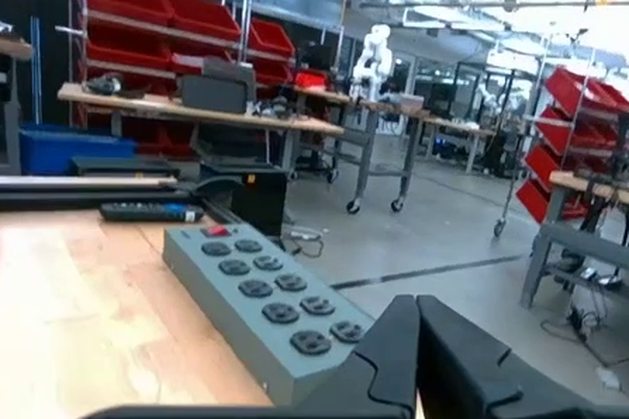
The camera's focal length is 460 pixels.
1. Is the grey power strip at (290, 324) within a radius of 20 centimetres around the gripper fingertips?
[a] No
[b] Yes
[a]
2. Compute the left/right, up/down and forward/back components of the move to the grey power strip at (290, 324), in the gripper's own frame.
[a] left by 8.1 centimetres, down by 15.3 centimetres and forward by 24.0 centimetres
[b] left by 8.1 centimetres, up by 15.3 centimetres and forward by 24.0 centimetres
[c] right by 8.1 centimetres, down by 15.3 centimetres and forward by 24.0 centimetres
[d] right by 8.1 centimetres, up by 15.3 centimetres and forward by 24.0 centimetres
[a]
